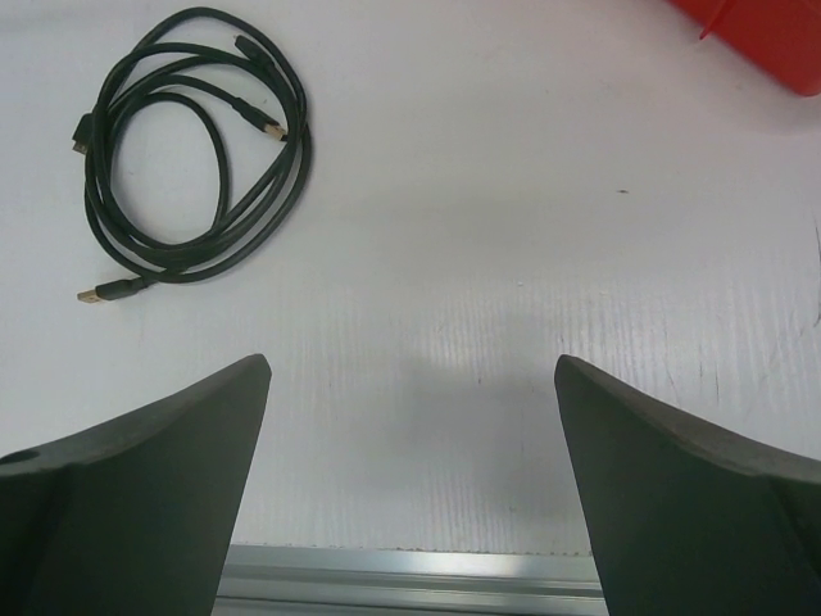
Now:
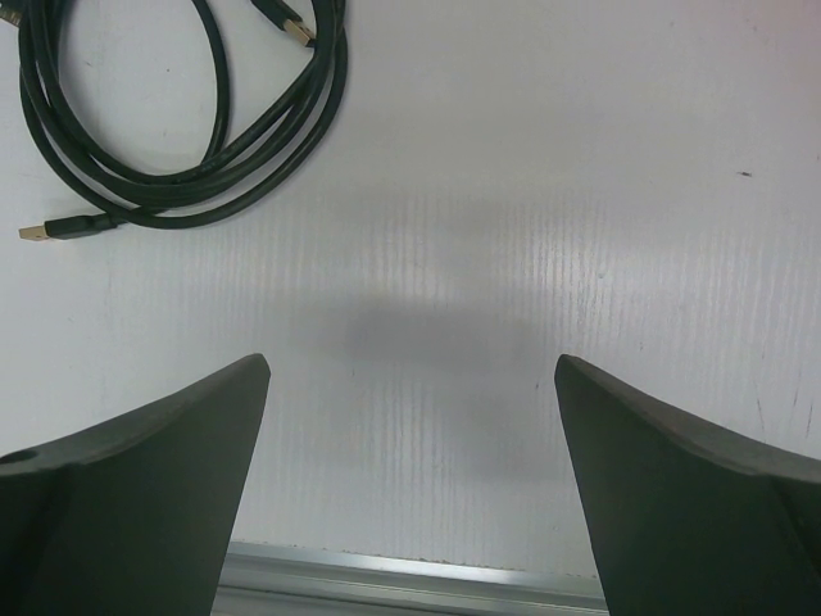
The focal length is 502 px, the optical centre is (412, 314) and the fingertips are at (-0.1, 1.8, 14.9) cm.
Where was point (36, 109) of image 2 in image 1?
[94, 207]
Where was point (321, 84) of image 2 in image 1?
[291, 163]
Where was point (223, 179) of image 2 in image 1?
[223, 239]
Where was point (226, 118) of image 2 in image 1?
[226, 199]
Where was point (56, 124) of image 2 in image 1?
[106, 215]
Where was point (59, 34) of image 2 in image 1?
[112, 155]
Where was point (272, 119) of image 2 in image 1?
[257, 193]
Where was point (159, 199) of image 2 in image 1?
[178, 260]
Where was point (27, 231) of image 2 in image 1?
[83, 295]
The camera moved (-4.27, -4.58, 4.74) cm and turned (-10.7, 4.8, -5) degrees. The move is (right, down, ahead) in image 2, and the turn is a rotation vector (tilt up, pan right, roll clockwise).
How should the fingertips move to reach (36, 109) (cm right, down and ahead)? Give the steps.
Same point in image 1: (94, 207)
Lens distortion: small
With the camera's turn undone = (94, 207) rotated by (10.7, -4.8, 5) degrees = (23, 60)
Parallax in y = 60 - 109 = -49 px
Pixels from centre = 60 - 314 = -254 px
Depth = (focal length · move down - pixels from centre · move ahead) / parallax = (502 · (-4.58) - (-254) · 4.74) / (-49) = (-2299.16 - (-1203.96)) / (-49) = -1095.2 / (-49) = 22.4 cm
Right of the camera ≈ -17.0 cm
Down from the camera ≈ -9.3 cm
From the fingertips = (right, down, depth) - fingertips = (-17.0, -9.3, 22.4) - (-0.1, 1.8, 14.9) = (-16.9, -11.1, 7.5) cm
Between the fingers? no
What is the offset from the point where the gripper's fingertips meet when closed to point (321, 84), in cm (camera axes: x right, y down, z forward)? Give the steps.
Same point in image 1: (291, 163)
Lens distortion: small
With the camera's turn undone = (291, 163) rotated by (10.7, -4.8, 5) degrees = (253, 35)
Parallax in x = 253 - 321 = -68 px
Pixels from centre = 253 - 412 = -159 px
Depth = (focal length · move right - pixels from centre · move ahead) / parallax = (502 · (-4.27) - (-159) · 4.74) / (-68) = (-2143.54 - (-753.66)) / (-68) = -1389.88 / (-68) = 20.4 cm
Right of the camera = (x - centre x) · depth / focal length = (321 - 412) · 20.4 / 502 = -3.7 cm
Down from the camera = (y - centre y) · depth / focal length = (84 - 314) · 20.4 / 502 = -9.3 cm
From the fingertips = (right, down, depth) - fingertips = (-3.7, -9.3, 20.4) - (-0.1, 1.8, 14.9) = (-3.6, -11.1, 5.5) cm
Between the fingers? no
